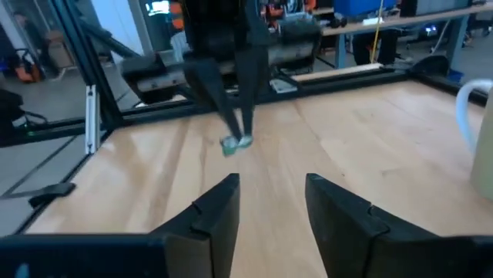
L/R of the mug w.r.t. gripper:
right
the mug camera distance:
259 mm
